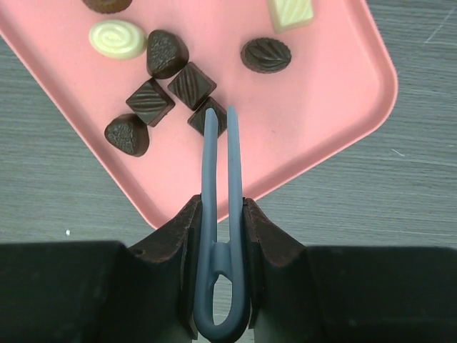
**Question:** Pick the brown chocolate near (126, 132) as your reference: is the pink tray near (307, 111) to the left or to the right in the frame?
Options: right | left
**Answer:** right

**Question:** Would the fingertips go beyond being level with the brown chocolate near (126, 132) if the gripper moved 0.05 meters the way it points?
Options: No | Yes
**Answer:** No

